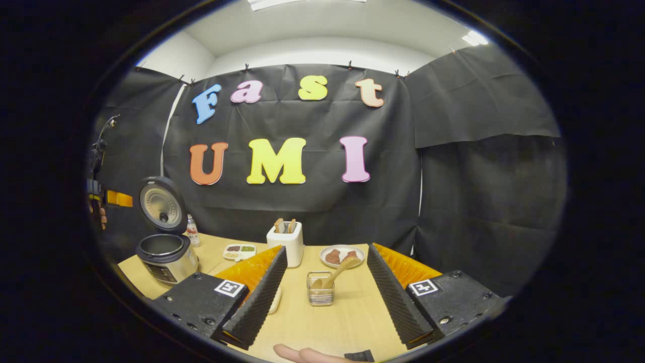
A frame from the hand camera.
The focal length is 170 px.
### camera distance: the small divided dish at (239, 250) less than the wooden spoon at (335, 275)? Yes or no?
no

### Which sits in front relative to the camera, pixel (400, 191) or the bottle at (192, 231)?
I'd say the bottle at (192, 231).

### So how far is the small divided dish at (239, 250) from the bottle at (192, 231)? No need to be exact.
About 28 cm apart.

### Work out how much farther pixel (349, 157) lies from the camera than pixel (399, 296) does. No need to be exact.
by 87 cm

### Which one is more in the foreground, pixel (324, 248) or pixel (366, 81)?
Should be pixel (324, 248).

### Distance from camera to pixel (401, 267): does it exceed 20 cm? Yes or no?
no

